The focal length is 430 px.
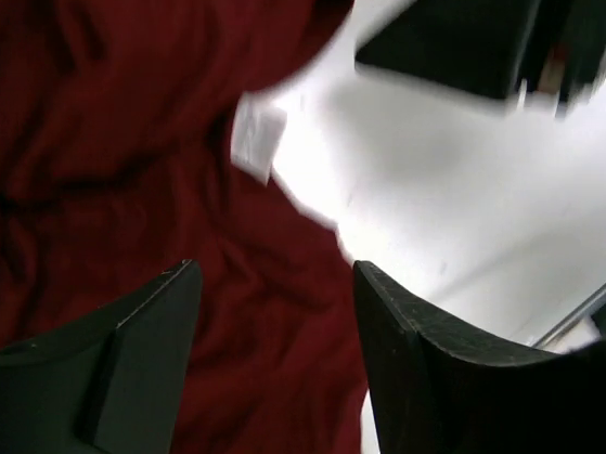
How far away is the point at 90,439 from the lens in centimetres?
7.0

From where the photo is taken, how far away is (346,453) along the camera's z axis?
247mm

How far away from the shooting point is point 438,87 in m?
0.18

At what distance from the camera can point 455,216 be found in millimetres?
281

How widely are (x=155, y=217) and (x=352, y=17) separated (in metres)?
0.16

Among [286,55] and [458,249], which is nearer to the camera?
[286,55]

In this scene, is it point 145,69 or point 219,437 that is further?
point 219,437

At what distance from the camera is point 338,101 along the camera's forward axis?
0.25 m

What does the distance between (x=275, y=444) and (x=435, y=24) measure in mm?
222

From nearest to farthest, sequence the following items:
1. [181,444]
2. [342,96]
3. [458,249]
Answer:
[181,444] < [342,96] < [458,249]

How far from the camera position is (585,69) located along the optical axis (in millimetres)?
143

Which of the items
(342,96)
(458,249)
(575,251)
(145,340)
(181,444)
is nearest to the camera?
(145,340)

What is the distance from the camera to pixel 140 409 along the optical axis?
0.302 feet

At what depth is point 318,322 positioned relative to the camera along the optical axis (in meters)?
0.23

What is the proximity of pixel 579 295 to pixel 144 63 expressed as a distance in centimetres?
33.5

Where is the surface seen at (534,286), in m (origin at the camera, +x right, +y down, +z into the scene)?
(0.167, 0.043, 0.309)

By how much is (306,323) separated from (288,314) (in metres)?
0.01

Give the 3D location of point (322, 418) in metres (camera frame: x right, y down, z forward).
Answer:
(0.011, 0.108, 0.240)

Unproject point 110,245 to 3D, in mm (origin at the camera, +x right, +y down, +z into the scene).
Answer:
(-92, 9, 199)

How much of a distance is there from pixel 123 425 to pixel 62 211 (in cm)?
14.7

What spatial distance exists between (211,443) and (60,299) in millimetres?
105

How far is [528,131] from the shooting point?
0.29 m

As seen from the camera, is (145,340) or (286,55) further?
(286,55)
